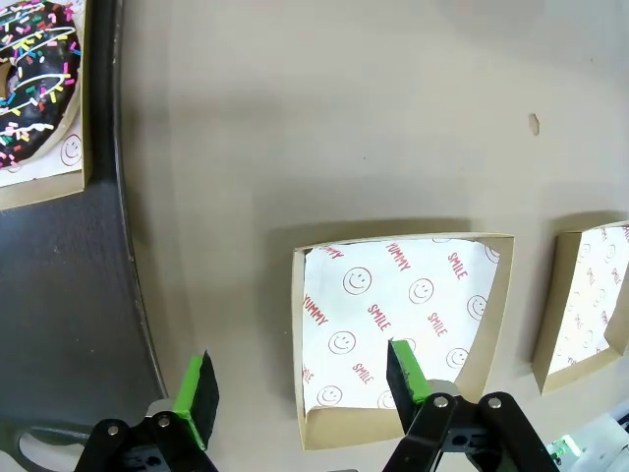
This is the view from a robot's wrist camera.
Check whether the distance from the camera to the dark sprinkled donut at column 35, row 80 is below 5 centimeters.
no
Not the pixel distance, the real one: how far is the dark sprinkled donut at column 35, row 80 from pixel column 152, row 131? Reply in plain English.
It's about 7.4 centimeters.
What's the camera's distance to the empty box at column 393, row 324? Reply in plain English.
23.1 centimeters from the camera.
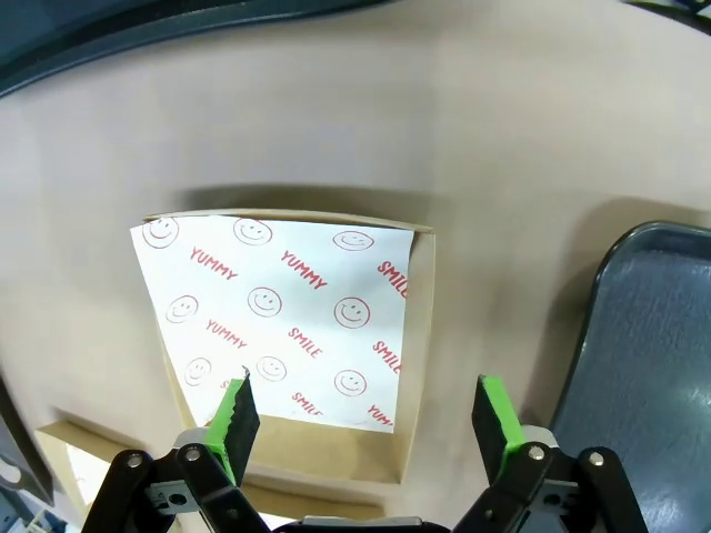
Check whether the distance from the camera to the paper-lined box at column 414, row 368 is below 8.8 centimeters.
no
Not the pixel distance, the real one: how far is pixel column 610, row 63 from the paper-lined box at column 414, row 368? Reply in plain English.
It's about 17.0 centimeters.
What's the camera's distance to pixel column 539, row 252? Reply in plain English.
17.2 centimeters from the camera.
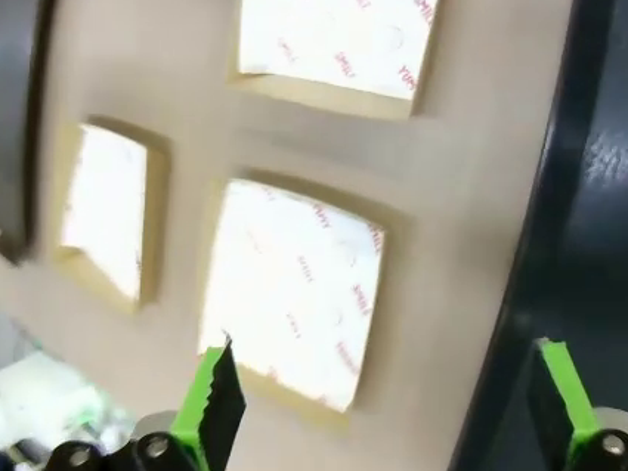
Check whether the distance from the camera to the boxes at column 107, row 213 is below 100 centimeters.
yes
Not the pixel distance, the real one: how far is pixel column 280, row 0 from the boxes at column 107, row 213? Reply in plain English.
It's about 25.1 centimeters.
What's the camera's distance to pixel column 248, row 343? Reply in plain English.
37.1 centimeters from the camera.
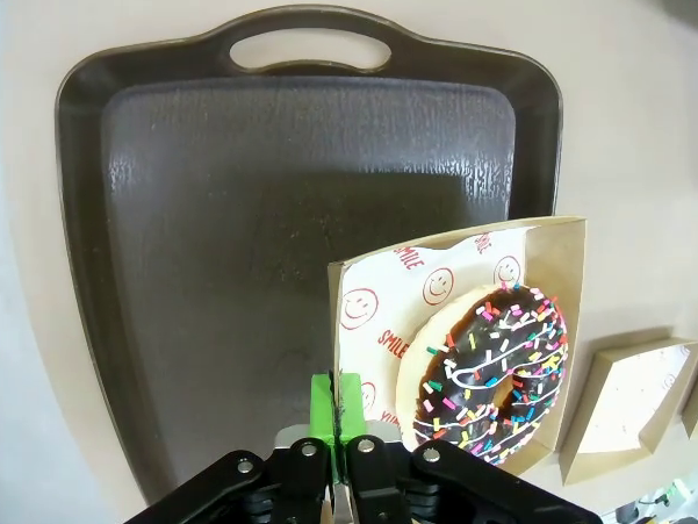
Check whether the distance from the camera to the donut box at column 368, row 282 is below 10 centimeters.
no
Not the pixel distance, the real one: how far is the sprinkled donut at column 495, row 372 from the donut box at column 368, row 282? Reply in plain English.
It's about 6.7 centimeters.
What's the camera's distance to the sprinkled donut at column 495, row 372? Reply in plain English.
16.5 centimeters from the camera.
